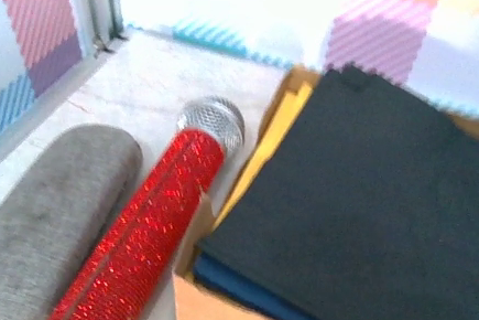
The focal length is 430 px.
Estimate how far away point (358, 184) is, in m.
0.286
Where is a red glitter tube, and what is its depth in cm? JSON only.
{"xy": [131, 268], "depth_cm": 23.3}
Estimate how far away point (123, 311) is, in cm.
22.3
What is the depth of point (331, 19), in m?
0.427
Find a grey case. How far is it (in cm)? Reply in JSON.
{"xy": [37, 230], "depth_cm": 24.5}
